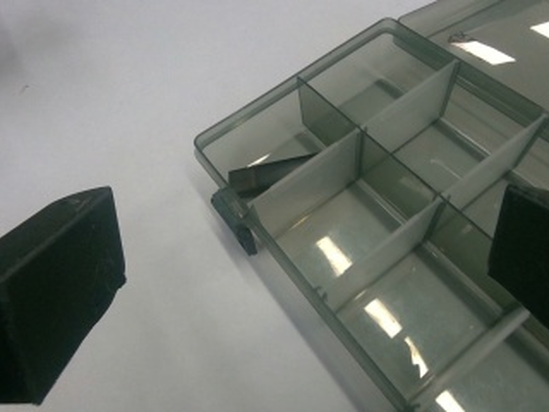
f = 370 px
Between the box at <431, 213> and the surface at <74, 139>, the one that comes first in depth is the box at <431, 213>.
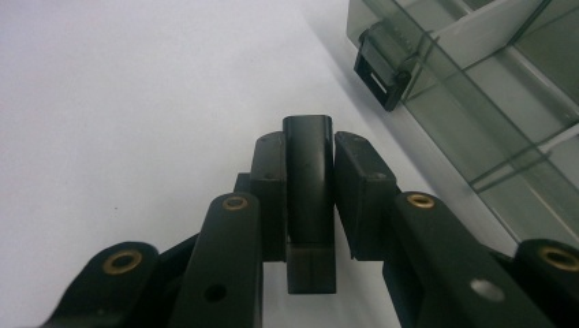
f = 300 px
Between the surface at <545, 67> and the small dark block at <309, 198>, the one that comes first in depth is the small dark block at <309, 198>.
